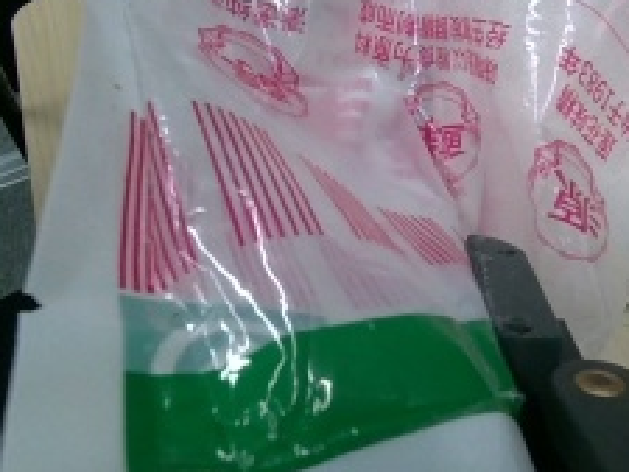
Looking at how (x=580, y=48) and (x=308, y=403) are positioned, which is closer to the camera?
(x=308, y=403)

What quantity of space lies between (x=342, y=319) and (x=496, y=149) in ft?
0.225

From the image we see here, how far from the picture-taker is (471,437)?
63mm

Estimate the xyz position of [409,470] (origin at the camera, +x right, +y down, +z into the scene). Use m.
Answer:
(0.010, 0.024, 0.060)

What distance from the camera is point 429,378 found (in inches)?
2.65

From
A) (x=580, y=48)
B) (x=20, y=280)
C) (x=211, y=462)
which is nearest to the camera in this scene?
(x=211, y=462)

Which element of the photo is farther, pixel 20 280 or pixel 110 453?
pixel 20 280

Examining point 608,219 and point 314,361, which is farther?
point 608,219

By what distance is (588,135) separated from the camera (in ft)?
0.396

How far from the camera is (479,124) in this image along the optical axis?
126mm

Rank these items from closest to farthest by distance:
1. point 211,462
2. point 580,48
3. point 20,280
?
1. point 211,462
2. point 580,48
3. point 20,280

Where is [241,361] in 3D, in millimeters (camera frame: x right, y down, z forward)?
(-7, 13, 67)

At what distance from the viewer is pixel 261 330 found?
2.73 inches

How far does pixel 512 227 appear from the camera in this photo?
0.119 m

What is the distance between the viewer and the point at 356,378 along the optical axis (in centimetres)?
6.6

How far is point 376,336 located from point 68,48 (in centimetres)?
41.5

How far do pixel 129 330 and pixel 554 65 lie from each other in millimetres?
98

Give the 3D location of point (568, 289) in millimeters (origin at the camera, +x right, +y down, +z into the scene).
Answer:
(52, 11, 118)

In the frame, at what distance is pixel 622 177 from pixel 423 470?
91mm

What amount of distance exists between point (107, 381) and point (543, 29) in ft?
0.350

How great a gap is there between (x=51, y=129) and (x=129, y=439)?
35.1cm

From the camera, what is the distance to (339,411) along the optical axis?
63mm

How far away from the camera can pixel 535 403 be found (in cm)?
7.2
